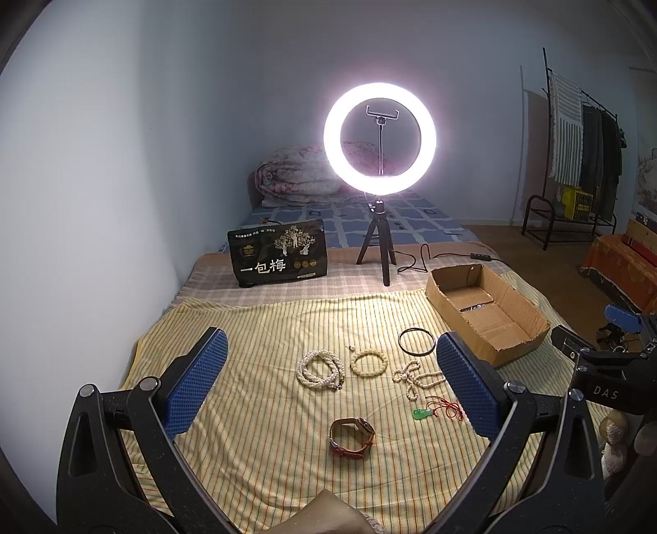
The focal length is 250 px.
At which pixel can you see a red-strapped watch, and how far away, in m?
(352, 438), 0.277 m

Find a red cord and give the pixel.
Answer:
[448,408]

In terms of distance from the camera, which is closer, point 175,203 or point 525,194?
point 175,203

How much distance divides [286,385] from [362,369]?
0.125m

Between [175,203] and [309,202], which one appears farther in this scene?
[309,202]

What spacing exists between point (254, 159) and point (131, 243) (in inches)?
43.61

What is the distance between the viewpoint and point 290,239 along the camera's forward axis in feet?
1.990

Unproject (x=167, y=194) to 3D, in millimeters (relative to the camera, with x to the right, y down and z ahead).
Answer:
(-423, -169, 550)

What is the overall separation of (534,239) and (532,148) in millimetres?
854

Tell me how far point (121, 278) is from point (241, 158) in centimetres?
93.6

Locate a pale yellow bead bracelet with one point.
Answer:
(368, 364)

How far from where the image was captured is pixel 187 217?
0.656m

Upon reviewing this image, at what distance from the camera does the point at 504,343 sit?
379 mm

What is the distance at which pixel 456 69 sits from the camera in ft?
4.399

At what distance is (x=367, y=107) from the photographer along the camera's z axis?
1.522ft

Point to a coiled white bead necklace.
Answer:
[319, 369]

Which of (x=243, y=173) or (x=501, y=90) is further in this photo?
(x=501, y=90)

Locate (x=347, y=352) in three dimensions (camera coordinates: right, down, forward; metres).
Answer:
(0.032, 0.161, 0.420)

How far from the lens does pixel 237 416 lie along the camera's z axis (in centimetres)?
30.1

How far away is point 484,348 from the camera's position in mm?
330

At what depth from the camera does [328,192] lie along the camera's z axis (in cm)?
132.4

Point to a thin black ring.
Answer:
(416, 341)
